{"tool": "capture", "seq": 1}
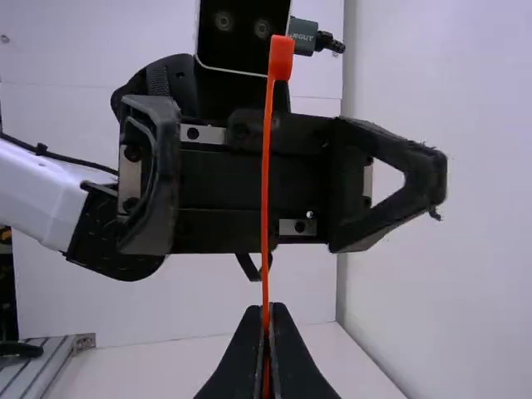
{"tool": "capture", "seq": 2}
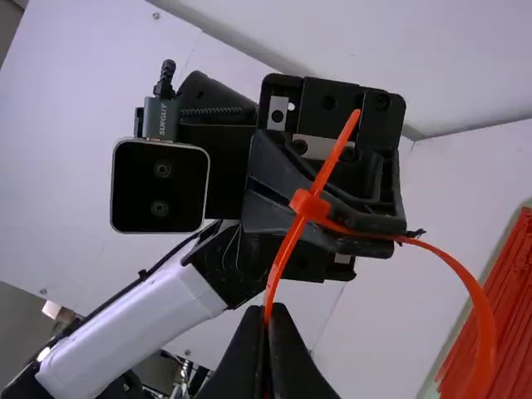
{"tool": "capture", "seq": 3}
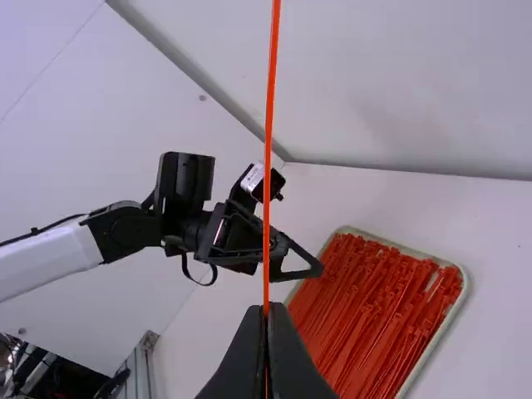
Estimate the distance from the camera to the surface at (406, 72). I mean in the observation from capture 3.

40.7 cm.

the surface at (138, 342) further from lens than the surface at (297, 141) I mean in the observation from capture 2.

Yep.

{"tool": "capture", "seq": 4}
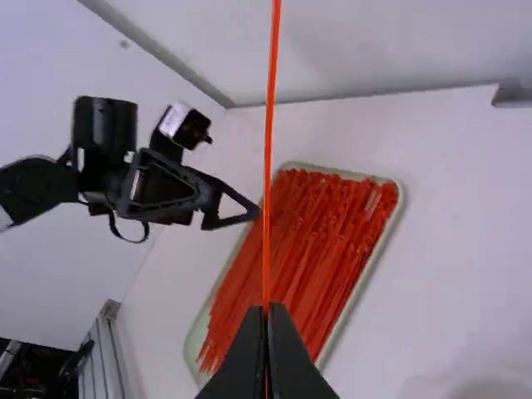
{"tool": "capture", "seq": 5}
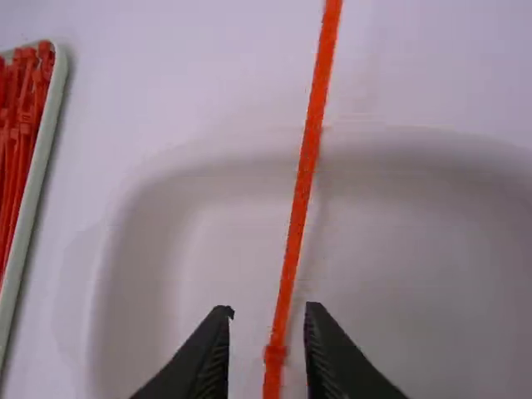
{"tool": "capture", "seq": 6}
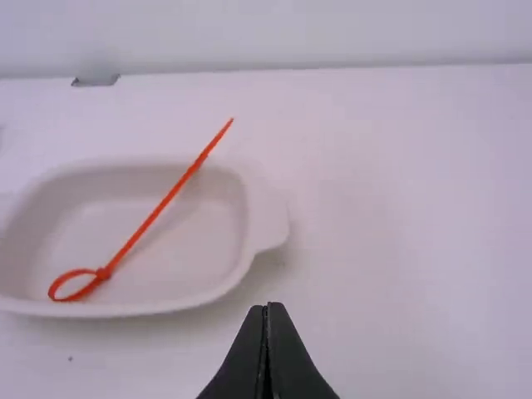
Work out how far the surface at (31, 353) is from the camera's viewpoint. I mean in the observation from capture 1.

66.3 cm.

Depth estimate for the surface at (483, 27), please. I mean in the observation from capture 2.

42.0 cm.

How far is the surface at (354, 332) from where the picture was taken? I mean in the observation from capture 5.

14.0 cm.

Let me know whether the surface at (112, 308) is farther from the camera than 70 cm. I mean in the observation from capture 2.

Nope.

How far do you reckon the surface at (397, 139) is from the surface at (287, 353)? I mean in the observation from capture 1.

8.0 cm.

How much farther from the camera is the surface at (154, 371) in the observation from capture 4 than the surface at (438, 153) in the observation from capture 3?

10.5 cm.

